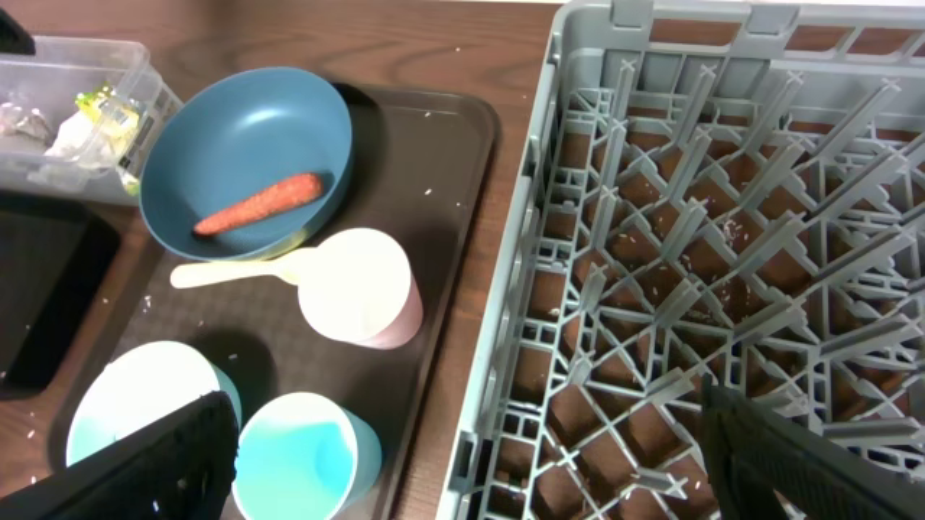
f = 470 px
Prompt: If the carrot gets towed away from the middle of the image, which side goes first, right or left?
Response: Left.

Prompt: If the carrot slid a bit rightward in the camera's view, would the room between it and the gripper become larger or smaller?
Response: Smaller.

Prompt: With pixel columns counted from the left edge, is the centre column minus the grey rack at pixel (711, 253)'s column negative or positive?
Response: Negative.

